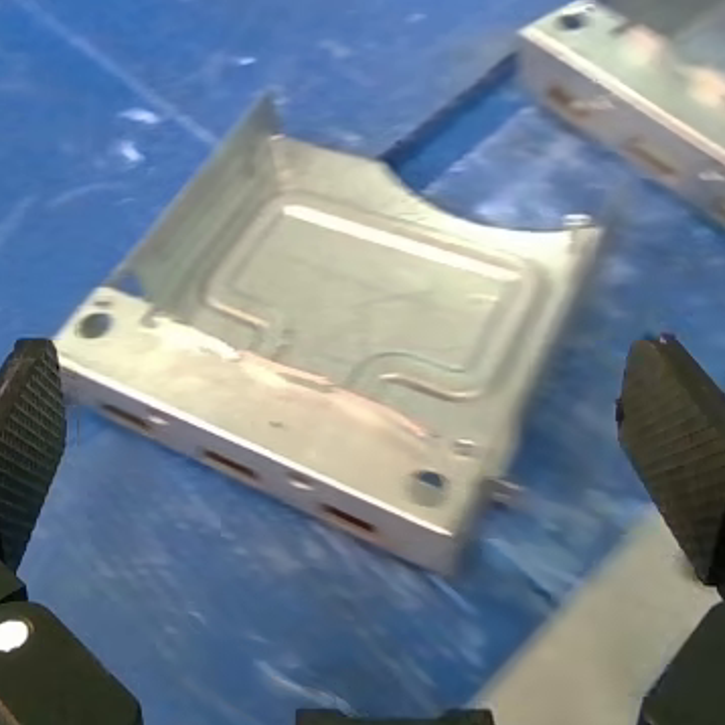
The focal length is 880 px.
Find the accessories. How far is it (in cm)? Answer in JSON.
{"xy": [329, 371], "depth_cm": 22.4}
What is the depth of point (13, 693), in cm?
7.6
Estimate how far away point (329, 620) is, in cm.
19.0
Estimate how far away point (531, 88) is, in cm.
27.6
